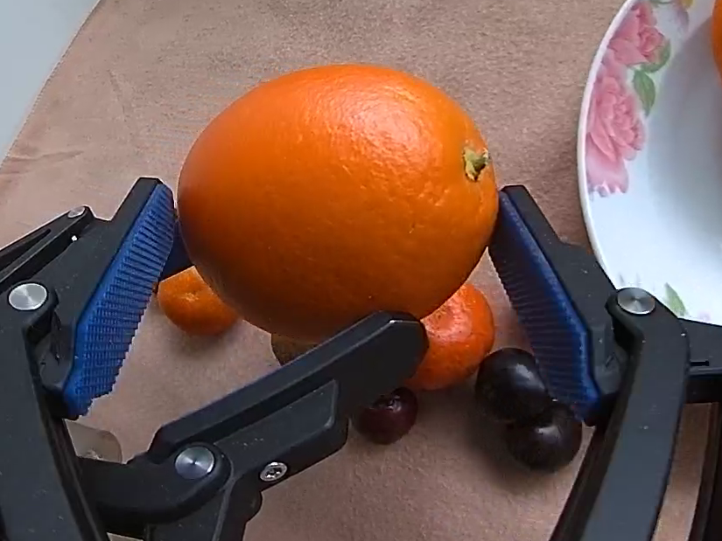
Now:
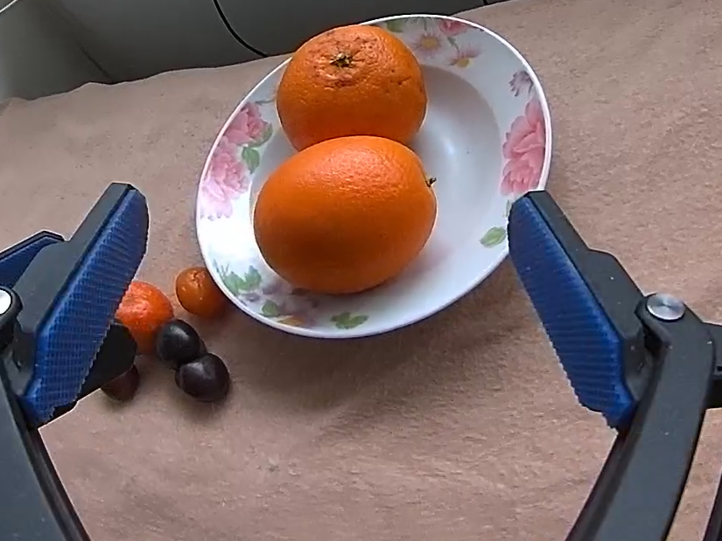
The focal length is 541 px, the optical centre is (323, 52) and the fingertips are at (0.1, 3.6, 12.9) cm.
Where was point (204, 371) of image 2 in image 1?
[558, 435]
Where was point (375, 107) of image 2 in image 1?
out of view
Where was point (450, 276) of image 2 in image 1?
out of view
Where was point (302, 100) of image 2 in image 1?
out of view
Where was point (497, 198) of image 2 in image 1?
out of view
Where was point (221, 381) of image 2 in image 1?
[570, 445]
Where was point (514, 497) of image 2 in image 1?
out of view
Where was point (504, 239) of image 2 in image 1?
out of view
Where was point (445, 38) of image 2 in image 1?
out of view
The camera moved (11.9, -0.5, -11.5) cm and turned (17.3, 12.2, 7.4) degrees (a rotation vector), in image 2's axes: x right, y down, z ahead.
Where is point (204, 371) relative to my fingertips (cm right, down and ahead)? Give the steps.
Match in image 1: (558, 435)
Lens distortion: too large to triangulate
Estimated depth ≈ 20.9 cm
Right of the camera ≈ -5.4 cm
Down from the camera ≈ 14.5 cm
Offset = (right, down, depth) - fingertips = (-5.4, 14.5, 20.9) - (0.1, 3.6, 12.9) = (-5.5, 10.9, 8.0) cm
Between the fingers? no
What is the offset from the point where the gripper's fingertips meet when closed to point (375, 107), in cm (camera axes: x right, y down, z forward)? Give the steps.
Match in image 1: out of view, so can't triangulate
Estimated depth ≈ 23.7 cm
Right of the camera = (x - centre x) × depth / focal length = (375 - 323) × 23.7 / 541 = 2.3 cm
Down from the camera = (y - centre y) × depth / focal length = (107 - 52) × 23.7 / 541 = 2.4 cm
Offset = (right, down, depth) - fingertips = (2.3, 2.4, 23.7) - (0.1, 3.6, 12.9) = (2.2, -1.2, 10.8) cm
Between the fingers? no
